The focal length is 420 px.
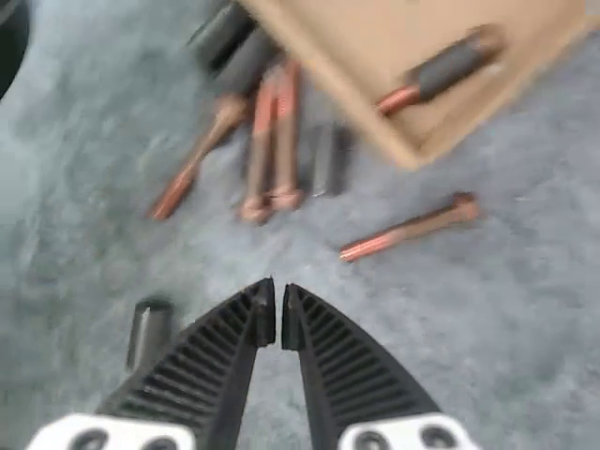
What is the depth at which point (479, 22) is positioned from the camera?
222mm

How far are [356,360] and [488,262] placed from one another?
0.513ft

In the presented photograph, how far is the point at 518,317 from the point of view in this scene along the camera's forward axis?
9.01 inches

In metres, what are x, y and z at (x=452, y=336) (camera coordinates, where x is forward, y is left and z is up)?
(0.229, -0.077, -0.060)

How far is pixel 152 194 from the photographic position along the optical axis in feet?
0.737

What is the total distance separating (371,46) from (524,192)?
0.369 ft

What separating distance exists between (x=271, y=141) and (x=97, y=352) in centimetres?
14.6

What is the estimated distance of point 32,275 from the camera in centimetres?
22.6

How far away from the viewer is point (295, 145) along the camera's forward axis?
22.3cm

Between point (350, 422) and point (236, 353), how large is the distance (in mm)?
32

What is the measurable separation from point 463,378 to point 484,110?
0.141 meters

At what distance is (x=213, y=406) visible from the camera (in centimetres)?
8.2

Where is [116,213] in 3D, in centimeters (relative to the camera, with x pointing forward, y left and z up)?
(22.5, 10.2, 0.7)

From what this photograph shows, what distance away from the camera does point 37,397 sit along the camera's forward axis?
0.750 feet

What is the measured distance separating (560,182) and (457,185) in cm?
5.5

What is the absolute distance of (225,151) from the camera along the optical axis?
0.223 meters

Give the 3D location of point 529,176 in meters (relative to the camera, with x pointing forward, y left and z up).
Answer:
(0.227, -0.117, 0.026)

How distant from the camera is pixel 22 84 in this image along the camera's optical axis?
0.728 ft
